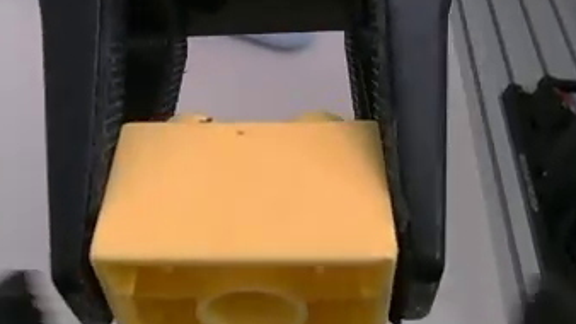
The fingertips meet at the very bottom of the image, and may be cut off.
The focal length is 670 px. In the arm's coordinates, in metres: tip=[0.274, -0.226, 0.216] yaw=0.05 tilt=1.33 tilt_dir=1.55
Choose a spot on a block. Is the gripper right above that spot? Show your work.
Block: pixel (254, 195)
Spot straight below the gripper: (280, 309)
Gap right in the picture ≈ -0.010 m
Gap up in the picture ≈ -0.004 m
Picture right, in the arm's axes = (cos(yaw), sin(yaw)) = (cos(0.05), sin(0.05)) = (0.999, 0.050)
Picture up, in the arm's axes = (-sin(yaw), cos(yaw)) = (-0.050, 0.999)
Move = gap right × picture right + gap up × picture up = -0.010 × (0.999, 0.050) + (-0.004) × (-0.050, 0.999) = (-0.010, -0.004) m
Goal = tip + move = (0.274, -0.226) + (-0.010, -0.004) = (0.264, -0.230) m
Length of the move = √((-0.010)² + (-0.004)²) = 0.011 m
Lined up (within 0.02 m)? 0.011 < 0.02, so yes
